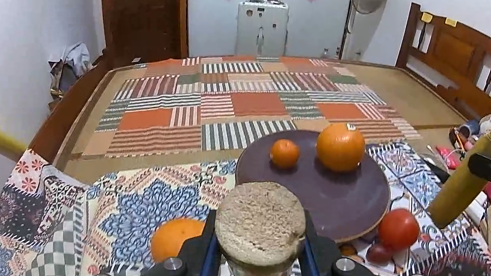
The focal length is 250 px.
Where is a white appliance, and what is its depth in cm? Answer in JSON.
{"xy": [262, 28], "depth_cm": 159.3}
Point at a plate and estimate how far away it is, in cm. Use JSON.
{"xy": [345, 201], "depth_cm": 28.7}
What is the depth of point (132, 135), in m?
0.674
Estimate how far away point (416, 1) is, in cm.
122.9
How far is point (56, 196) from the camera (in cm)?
36.0
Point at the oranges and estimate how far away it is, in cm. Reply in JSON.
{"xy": [341, 147], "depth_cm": 29.8}
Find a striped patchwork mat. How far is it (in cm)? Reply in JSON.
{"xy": [244, 104], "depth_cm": 84.6}
